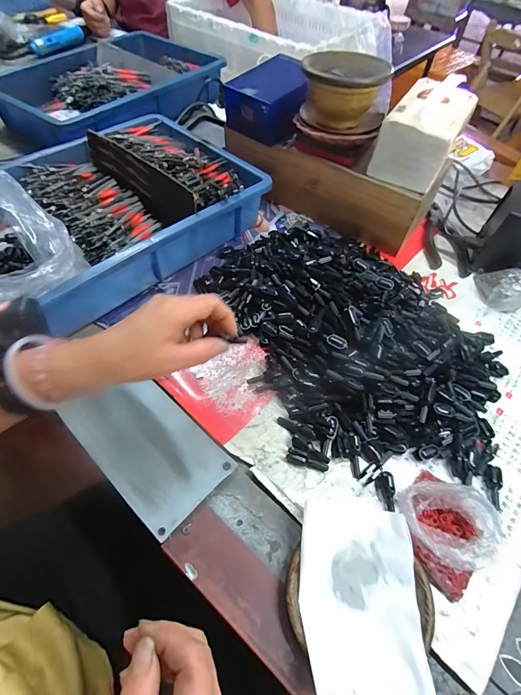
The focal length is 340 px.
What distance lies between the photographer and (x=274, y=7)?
1.013 m

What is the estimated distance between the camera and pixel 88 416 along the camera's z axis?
34.9 cm

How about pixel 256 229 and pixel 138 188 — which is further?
pixel 256 229

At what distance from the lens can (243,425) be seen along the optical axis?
370mm

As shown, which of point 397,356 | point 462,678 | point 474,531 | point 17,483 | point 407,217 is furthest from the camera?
point 17,483

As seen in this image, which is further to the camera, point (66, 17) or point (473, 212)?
point (66, 17)

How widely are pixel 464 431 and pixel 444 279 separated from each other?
0.251 metres

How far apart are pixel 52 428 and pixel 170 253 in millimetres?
467

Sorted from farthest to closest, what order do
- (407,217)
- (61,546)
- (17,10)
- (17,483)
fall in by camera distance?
1. (17,10)
2. (17,483)
3. (407,217)
4. (61,546)

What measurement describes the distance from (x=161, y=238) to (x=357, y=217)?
30.7cm

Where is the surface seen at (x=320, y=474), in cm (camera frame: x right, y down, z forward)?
(6.0, 12.8, 34.7)

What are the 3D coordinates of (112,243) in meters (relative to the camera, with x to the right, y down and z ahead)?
(-0.192, -0.136, 0.447)

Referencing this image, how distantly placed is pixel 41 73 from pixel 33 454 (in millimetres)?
799

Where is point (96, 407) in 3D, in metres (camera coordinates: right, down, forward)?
(-0.170, 0.062, 0.356)

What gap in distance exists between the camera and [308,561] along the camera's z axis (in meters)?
0.298

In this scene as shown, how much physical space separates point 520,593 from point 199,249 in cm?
51.1

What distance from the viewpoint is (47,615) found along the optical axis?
12.64 inches

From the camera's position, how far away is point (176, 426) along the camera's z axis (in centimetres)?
35.8

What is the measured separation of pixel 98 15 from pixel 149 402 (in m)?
1.187

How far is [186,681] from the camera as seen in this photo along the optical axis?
189mm

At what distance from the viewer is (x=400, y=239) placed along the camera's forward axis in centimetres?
50.8

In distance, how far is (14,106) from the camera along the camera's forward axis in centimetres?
63.7

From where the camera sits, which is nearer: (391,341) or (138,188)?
(391,341)
